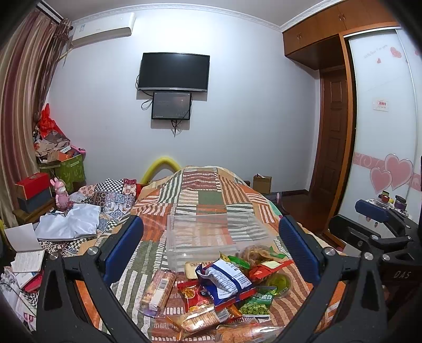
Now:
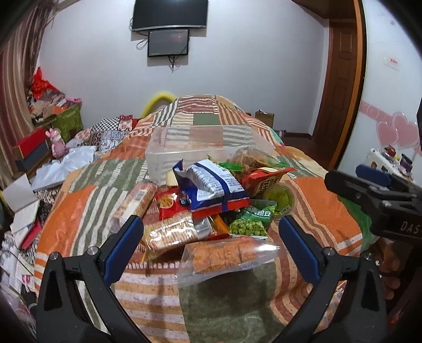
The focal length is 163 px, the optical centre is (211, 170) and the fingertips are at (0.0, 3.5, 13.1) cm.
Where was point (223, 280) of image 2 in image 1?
out of view
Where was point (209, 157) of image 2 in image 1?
[221, 253]
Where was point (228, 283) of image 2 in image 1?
out of view
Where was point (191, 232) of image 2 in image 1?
[215, 318]
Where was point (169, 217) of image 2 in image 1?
[193, 305]
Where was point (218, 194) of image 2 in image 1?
[234, 293]
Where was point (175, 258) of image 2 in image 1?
[203, 334]
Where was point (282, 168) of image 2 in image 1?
[282, 260]
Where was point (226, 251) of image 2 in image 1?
[243, 332]
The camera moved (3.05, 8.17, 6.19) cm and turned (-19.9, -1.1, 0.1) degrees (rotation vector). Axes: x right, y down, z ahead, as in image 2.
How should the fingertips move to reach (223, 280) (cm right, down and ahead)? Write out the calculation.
Match in image 1: out of view, so can't triangulate
Estimated depth ~ 14.1 cm
Right of the camera ~ 1.2 cm
Down from the camera ~ 11.5 cm
From the fingertips = (right, down, depth) - fingertips = (1.2, 11.5, 14.1) - (0.0, 3.5, 13.1) = (1.2, 8.0, 1.0) cm
Between the fingers? no
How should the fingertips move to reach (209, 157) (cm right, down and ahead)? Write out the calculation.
Match in image 1: (221, 253)
Lens distortion: too large to triangulate
Estimated depth ~ 28.8 cm
Right of the camera = (x - centre x) * depth / focal length = (209 - 211) * 28.8 / 163 = -0.4 cm
Down from the camera = (y - centre y) * depth / focal length = (157 - 170) * 28.8 / 163 = -2.3 cm
From the fingertips = (right, down, depth) - fingertips = (-0.4, -2.3, 28.8) - (0.0, 3.5, 13.1) = (-0.4, -5.8, 15.7) cm
Between the fingers? no
